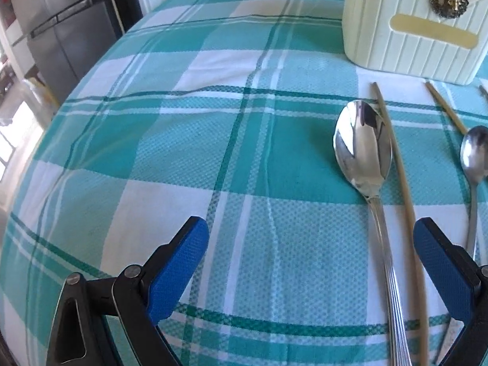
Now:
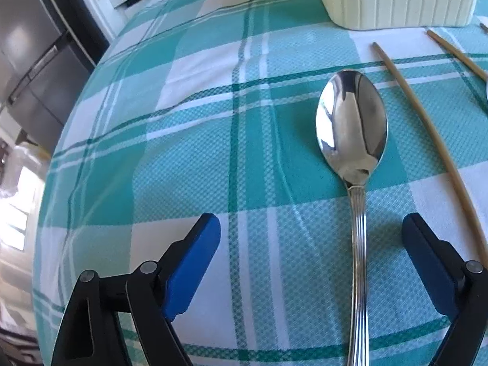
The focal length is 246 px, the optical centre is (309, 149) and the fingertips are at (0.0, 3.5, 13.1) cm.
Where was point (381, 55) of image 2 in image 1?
[377, 95]
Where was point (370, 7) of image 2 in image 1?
[380, 51]
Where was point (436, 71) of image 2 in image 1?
[421, 119]
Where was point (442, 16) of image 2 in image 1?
[444, 72]
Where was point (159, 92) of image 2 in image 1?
[180, 76]
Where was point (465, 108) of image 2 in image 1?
[437, 156]
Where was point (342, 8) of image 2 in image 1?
[356, 45]
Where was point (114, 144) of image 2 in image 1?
[128, 108]
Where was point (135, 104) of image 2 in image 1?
[156, 79]
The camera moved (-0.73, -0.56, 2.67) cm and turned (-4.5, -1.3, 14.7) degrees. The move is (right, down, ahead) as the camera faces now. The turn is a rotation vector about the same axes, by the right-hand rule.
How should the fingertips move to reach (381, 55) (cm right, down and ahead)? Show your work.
Same point in image 1: (377, 95)
Lens distortion: too large to triangulate
Depth by eye: about 17.4 cm
Right of the camera: about 5.6 cm
Down from the camera: about -7.3 cm
From the fingertips = (right, down, depth) - fingertips = (5.6, -7.3, 17.4) - (0.0, 3.5, 13.1) = (5.6, -10.8, 4.3) cm
Between the fingers? no
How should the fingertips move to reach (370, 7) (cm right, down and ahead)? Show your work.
Same point in image 1: (380, 51)
Lens distortion: too large to triangulate
Depth by eye: about 17.7 cm
Right of the camera: about 5.1 cm
Down from the camera: about -11.9 cm
From the fingertips = (right, down, depth) - fingertips = (5.1, -11.9, 17.7) - (0.0, 3.5, 13.1) = (5.1, -15.4, 4.6) cm
Between the fingers? no
